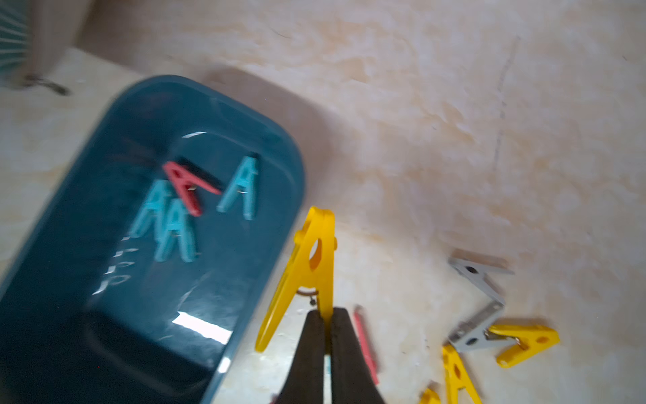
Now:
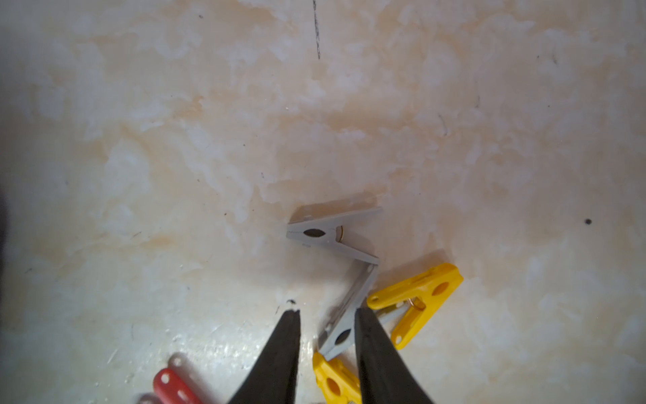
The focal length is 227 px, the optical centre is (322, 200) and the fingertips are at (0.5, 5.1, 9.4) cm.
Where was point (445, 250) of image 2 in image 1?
[547, 318]
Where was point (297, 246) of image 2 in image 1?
[452, 273]
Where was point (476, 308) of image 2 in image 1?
[560, 369]
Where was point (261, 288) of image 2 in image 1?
[422, 290]
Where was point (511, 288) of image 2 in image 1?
[590, 366]
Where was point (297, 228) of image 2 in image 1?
[461, 262]
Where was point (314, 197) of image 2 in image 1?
[468, 248]
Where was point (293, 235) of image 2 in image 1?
[458, 265]
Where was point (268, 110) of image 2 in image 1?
[456, 189]
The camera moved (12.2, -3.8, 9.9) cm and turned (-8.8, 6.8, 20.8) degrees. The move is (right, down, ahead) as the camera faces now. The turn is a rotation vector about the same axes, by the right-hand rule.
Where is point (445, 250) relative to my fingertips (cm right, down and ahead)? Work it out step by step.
Match in image 1: (547, 318)
Lens distortion: small
Corrected for the turn = (547, 318) rotated by (8.8, -6.8, -20.8) degrees = (510, 199)
Parallax in x = 510 - 445 = 65 px
Pixels from centre = 510 - 322 = 188 px
Depth = (focal length × move right - pixels from centre × move ahead) / parallax = (227 × 12.2 - 188 × 9.9) / 65 = (2769.4 - 1861.2) / 65 = 908.2 / 65 = 14.0 cm
Right of the camera ≈ 7.6 cm
Down from the camera ≈ 2.9 cm
Offset = (right, down, depth) - fingertips = (7.6, 2.9, 14.0) - (0.5, 5.1, 9.4) = (7.1, -2.2, 4.6) cm
Would the fingertips close on that exact spot? no
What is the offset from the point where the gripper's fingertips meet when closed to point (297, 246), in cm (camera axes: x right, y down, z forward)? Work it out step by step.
Match in image 1: (452, 273)
Lens distortion: small
Corrected for the turn = (452, 273) rotated by (8.8, -6.8, -20.8) degrees = (426, 192)
Parallax in x = 426 - 297 = 129 px
Pixels from centre = 426 - 322 = 104 px
Depth = (focal length × move right - pixels from centre × move ahead) / parallax = (227 × 12.2 - 104 × 9.9) / 129 = (2769.4 - 1029.6) / 129 = 1739.8 / 129 = 13.5 cm
Right of the camera = (x - centre x) × depth / focal length = (297 - 322) × 13.5 / 227 = -1.5 cm
Down from the camera = (y - centre y) × depth / focal length = (246 - 200) × 13.5 / 227 = 2.7 cm
Offset = (right, down, depth) - fingertips = (-1.5, 2.7, 13.5) - (0.5, 5.1, 9.4) = (-2.0, -2.4, 4.1) cm
Would the fingertips close on that exact spot? no
